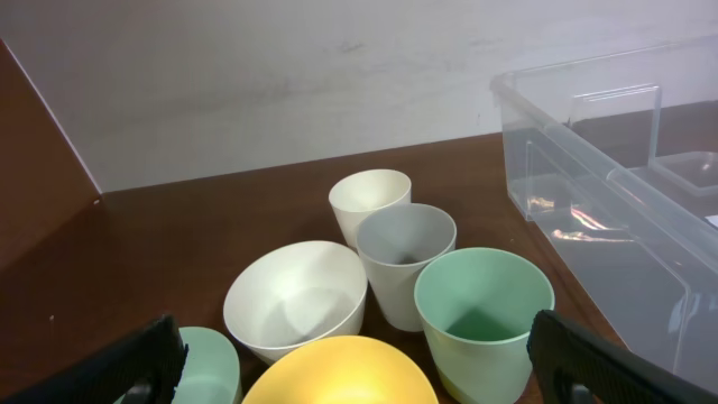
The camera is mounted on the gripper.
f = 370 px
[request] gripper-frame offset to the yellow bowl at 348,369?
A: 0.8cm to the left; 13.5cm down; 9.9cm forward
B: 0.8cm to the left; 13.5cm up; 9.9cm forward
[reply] A
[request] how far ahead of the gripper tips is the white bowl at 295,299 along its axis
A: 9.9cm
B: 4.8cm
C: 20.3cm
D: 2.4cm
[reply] C
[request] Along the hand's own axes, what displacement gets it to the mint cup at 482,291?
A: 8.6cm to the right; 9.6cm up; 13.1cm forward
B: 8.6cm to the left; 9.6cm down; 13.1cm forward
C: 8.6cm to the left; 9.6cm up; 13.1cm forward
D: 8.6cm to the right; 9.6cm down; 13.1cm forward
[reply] D
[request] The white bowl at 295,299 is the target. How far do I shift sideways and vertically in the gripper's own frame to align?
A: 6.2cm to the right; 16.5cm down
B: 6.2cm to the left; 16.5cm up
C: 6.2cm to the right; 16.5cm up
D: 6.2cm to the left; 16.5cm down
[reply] D
